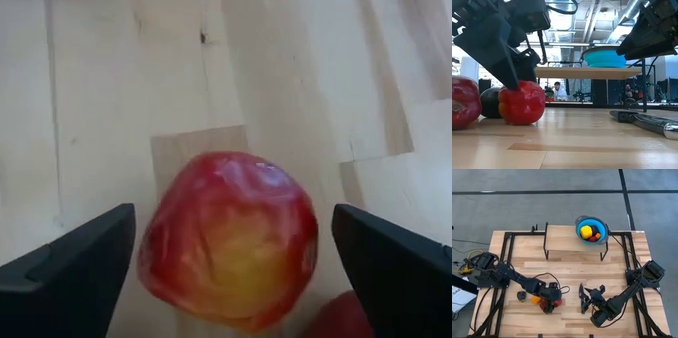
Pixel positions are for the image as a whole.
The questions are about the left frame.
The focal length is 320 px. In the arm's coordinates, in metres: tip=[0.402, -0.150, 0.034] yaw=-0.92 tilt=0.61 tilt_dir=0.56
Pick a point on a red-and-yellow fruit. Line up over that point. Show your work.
Red-and-yellow fruit: at (228, 241)
Going straight down, the gripper lands at: (240, 218)
Offset right in the image ≈ -0.006 m
Offset up in the image ≈ -0.008 m
Image right, in the arm's axes = (cos(yaw), sin(yaw)) = (cos(-0.92), sin(-0.92)) = (0.606, -0.796)
Image up, in the arm's axes = (-sin(yaw), cos(yaw)) = (0.796, 0.606)
Move = offset right × image right + offset up × image up = -0.006 × (0.606, -0.796) + (-0.008) × (0.796, 0.606) = (-0.010, 0.000) m
New position = tip + move = (0.402, -0.150) + (-0.010, 0.000) = (0.392, -0.150) m
Length of the move = √((-0.010)² + 0.000²) = 0.010 m
Lined up already (within 0.02 m)? 0.010 < 0.02, so yes
